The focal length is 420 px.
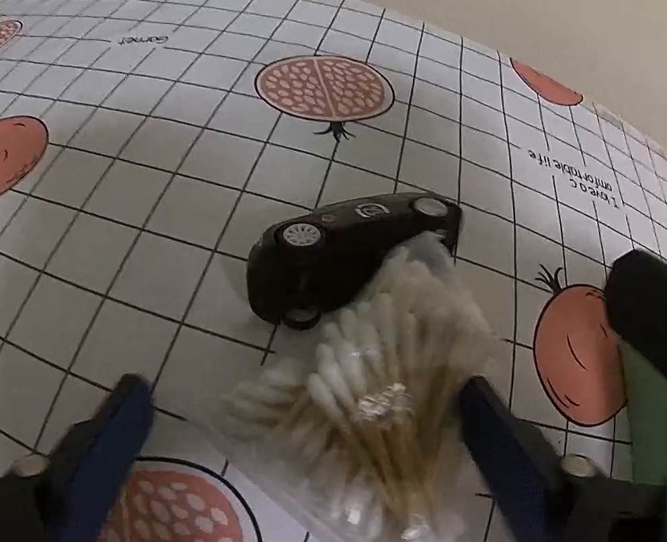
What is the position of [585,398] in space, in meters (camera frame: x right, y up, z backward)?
(0.105, -0.052, -0.144)

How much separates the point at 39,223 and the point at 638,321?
19.3 cm

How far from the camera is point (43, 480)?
0.194 feet

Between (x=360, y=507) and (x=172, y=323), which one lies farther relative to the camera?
(x=172, y=323)

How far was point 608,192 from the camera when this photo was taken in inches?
8.42

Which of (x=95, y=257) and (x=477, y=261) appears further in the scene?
(x=477, y=261)

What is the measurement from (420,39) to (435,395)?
9.61 inches

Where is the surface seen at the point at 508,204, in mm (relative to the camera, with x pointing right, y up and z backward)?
(84, 31, -186)

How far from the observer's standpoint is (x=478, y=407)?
0.093m

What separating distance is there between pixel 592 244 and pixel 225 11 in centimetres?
26.1

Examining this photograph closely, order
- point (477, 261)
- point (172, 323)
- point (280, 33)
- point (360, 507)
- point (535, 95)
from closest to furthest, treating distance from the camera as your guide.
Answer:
point (360, 507)
point (172, 323)
point (477, 261)
point (280, 33)
point (535, 95)

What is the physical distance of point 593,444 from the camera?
0.135 meters

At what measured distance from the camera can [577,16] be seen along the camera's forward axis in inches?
10.03

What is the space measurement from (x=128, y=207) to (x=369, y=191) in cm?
9.8

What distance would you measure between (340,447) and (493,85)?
240mm

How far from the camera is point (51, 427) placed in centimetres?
10.3

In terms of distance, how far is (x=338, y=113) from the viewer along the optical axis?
19.3 centimetres

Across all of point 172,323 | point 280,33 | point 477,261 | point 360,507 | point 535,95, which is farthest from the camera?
point 535,95

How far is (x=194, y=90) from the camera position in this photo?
185 millimetres

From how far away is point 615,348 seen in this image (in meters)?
0.159

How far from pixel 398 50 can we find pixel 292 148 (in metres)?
0.121

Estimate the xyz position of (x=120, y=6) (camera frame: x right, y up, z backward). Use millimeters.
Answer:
(-146, 187, -222)
